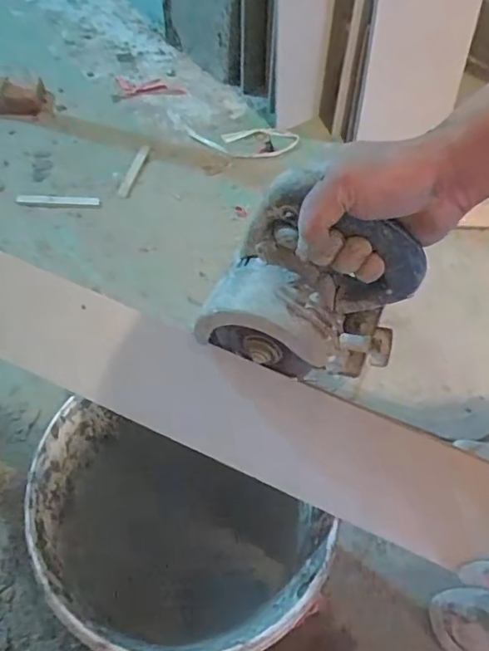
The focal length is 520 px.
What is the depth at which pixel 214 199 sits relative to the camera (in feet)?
3.827

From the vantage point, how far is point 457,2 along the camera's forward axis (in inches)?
47.26

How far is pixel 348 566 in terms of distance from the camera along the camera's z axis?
32.26 inches

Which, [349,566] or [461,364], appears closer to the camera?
[349,566]

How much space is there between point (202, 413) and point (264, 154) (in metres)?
0.914

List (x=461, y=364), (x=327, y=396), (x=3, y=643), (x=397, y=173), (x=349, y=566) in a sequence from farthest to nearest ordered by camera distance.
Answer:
(x=461, y=364) → (x=349, y=566) → (x=3, y=643) → (x=327, y=396) → (x=397, y=173)

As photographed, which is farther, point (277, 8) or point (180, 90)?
point (180, 90)

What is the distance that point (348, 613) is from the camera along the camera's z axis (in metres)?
0.769

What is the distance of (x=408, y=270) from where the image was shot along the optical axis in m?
0.389

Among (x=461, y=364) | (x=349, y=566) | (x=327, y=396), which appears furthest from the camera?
(x=461, y=364)

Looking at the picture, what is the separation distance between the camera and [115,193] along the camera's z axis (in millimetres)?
1161

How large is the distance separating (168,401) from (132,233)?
0.682 m

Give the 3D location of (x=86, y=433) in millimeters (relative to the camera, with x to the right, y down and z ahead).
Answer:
(-184, 125, 602)

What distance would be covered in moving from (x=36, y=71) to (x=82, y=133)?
0.769ft

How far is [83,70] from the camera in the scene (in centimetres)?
139.7

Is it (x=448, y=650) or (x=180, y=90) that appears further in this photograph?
(x=180, y=90)

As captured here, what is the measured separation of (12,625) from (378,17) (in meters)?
1.317

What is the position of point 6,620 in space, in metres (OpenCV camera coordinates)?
(-0.334, 0.414, 0.726)

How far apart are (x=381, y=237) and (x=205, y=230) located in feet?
2.603

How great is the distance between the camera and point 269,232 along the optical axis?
413 mm

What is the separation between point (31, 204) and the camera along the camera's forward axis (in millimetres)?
1116

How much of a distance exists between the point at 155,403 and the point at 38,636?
1.563 feet

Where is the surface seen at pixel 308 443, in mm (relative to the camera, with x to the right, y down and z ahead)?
(60, 111, 485)
